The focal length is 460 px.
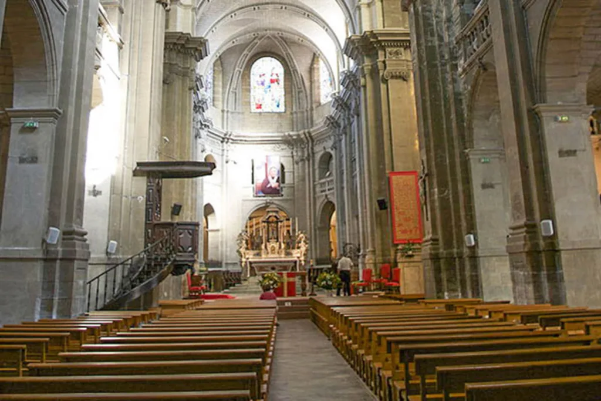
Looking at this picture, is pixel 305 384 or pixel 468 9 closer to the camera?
pixel 305 384

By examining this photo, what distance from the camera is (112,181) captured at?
1180 cm

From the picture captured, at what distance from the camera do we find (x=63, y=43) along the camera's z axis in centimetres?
765

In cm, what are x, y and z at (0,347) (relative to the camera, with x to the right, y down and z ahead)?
(-225, 110, 346)

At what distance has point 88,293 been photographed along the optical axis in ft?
32.9

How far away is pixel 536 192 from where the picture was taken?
23.4ft

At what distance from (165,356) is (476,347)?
2180mm

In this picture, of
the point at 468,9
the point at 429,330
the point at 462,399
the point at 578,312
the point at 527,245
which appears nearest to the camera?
the point at 462,399

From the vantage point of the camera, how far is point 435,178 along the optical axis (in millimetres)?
10789

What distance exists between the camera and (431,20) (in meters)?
11.6

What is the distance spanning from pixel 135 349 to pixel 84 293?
473cm

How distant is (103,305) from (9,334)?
20.1 ft

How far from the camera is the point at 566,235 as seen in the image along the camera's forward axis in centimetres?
684

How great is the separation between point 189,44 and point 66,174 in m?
12.6

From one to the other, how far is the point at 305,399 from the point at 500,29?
682cm

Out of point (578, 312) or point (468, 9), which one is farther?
point (468, 9)

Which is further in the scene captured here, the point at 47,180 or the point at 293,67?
the point at 293,67

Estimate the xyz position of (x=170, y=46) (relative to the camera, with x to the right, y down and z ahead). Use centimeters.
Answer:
(-511, -604, 1809)

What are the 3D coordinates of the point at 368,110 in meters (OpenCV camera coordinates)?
(2.63, -3.51, 17.88)

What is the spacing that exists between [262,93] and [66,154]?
24257 millimetres

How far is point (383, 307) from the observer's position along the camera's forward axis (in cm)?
770

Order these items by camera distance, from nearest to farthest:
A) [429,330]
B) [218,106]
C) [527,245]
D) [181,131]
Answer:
[429,330], [527,245], [181,131], [218,106]

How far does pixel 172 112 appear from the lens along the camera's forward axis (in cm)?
1753
